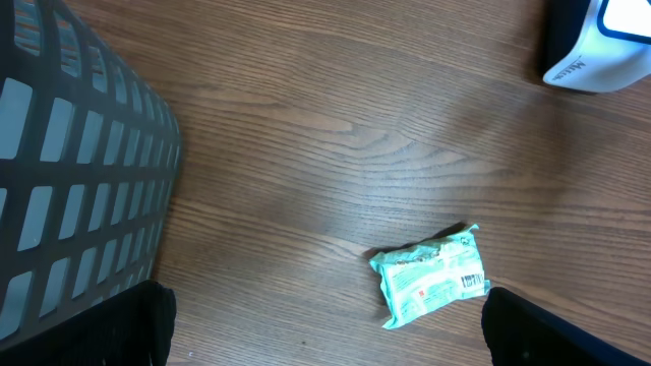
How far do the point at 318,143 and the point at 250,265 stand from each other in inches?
5.81

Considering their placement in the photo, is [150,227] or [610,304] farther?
[610,304]

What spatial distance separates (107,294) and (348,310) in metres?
0.227

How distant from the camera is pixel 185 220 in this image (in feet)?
1.128

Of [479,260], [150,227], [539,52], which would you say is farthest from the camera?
[539,52]

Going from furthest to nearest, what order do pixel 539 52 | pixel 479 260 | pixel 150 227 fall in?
pixel 539 52 > pixel 479 260 > pixel 150 227

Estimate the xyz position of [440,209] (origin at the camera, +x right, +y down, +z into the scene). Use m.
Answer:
(0.124, 0.028, 0.359)

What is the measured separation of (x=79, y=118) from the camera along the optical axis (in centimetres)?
14.7

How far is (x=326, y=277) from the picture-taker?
352 mm

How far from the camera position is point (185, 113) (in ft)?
1.127

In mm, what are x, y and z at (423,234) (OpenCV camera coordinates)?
(105, 54, 358)

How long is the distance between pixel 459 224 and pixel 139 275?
1.031 feet

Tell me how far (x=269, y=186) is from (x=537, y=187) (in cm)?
29.6

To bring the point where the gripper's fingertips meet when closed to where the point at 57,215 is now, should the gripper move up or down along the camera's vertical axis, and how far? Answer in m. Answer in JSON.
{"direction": "up", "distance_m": 0.020}

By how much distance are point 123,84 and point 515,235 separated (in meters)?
0.388

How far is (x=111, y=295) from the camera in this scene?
0.220 metres

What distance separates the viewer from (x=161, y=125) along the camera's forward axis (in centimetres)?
25.1

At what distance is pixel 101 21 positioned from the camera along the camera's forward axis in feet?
1.110

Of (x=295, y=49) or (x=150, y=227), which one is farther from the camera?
(x=295, y=49)

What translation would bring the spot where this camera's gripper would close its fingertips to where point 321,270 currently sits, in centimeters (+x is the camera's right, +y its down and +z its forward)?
(-0.4, 5.9, 25.7)

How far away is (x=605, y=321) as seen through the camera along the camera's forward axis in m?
0.371

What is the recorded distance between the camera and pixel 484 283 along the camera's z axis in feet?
1.130

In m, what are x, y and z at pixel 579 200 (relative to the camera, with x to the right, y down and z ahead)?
(0.285, 0.019, 0.369)

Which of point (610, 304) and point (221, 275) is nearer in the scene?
point (221, 275)

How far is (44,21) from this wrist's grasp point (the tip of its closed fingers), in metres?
0.147

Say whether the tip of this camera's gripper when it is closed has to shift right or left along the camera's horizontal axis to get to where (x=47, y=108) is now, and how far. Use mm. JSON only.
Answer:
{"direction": "left", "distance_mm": 107}

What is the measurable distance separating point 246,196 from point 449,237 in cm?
21.5
